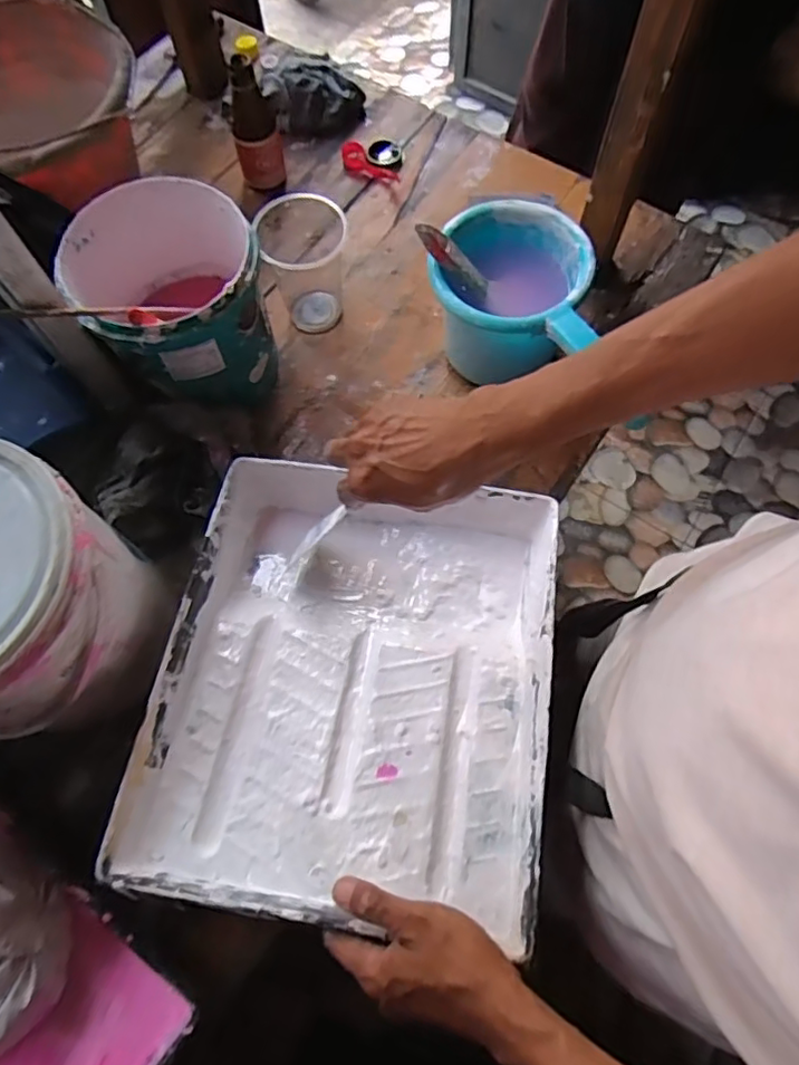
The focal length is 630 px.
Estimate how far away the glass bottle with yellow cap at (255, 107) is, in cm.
70.3
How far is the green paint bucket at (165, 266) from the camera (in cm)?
59.9
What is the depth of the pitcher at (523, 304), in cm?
61.3
